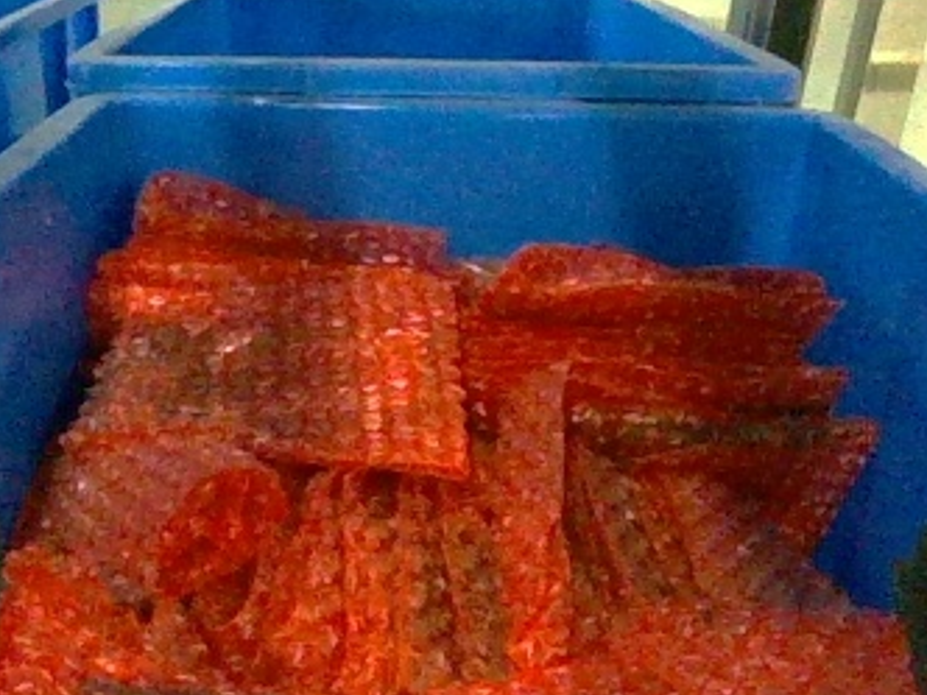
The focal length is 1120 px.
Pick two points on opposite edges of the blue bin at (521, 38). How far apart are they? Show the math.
Real size ≈ 35.8 cm
Opposite edges: (116, 33), (741, 42)
Size in pixels = sqrt((741 - 116)^2 + (42 - 33)^2) = 625 px
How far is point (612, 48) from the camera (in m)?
0.882
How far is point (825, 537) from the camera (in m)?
0.411
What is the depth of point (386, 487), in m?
0.360
